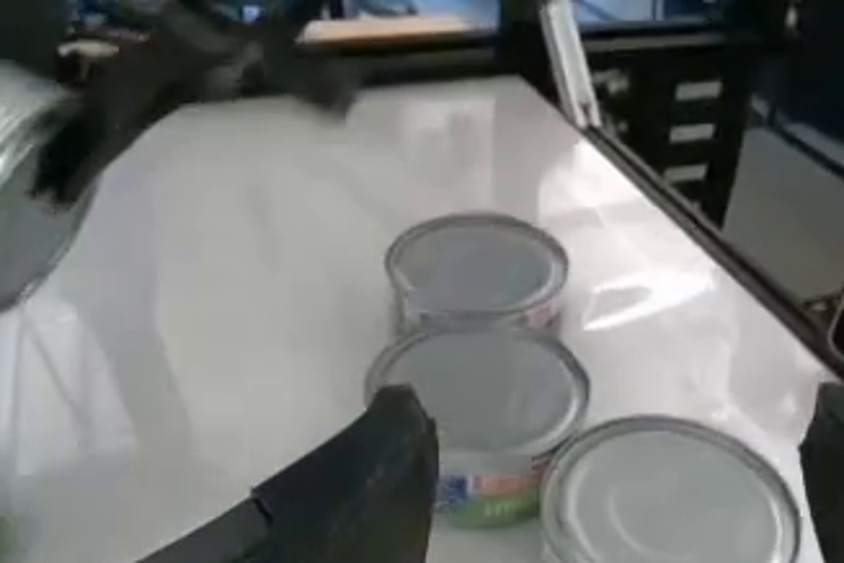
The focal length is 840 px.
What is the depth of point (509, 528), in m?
0.31
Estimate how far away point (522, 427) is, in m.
0.30
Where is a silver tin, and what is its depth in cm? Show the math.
Position in the image: (476, 267)
Edge pixels: (388, 273), (569, 270)
Size in the image = √((569 − 388)² + (273 − 270)²) = 181 px
Real size ≈ 8.3 cm
Depth = focal length × real size / size in the image = 840 × 8.3 / 181 = 38.5 cm
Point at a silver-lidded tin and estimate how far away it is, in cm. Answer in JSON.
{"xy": [672, 515], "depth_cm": 27.4}
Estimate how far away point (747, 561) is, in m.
0.26
